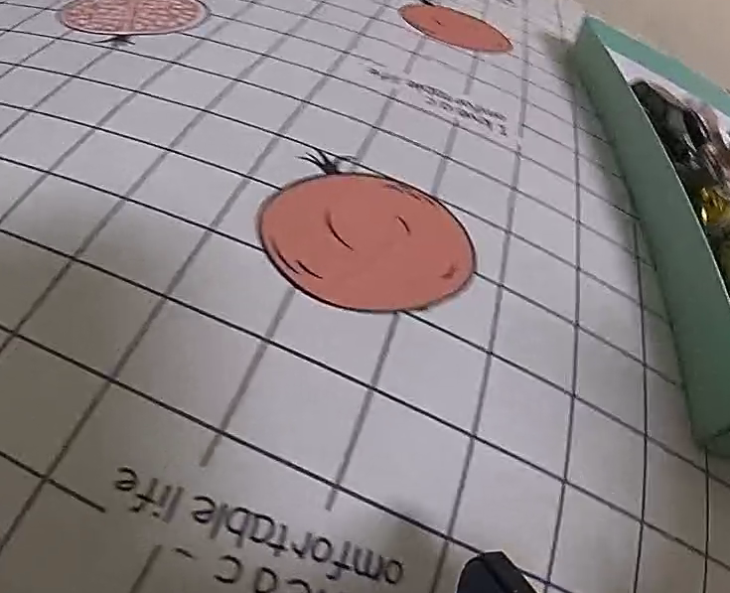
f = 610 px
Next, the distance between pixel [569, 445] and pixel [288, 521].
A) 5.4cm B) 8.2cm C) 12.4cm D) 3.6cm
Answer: B) 8.2cm
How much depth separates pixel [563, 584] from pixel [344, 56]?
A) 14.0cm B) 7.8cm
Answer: A) 14.0cm
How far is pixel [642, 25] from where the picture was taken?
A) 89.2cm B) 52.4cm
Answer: B) 52.4cm
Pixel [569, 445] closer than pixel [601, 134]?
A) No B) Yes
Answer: B) Yes
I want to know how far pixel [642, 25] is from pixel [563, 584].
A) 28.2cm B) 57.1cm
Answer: B) 57.1cm
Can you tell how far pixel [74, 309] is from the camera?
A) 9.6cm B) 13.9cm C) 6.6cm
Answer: B) 13.9cm
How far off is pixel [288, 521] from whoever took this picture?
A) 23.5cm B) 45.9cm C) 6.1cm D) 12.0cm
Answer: D) 12.0cm
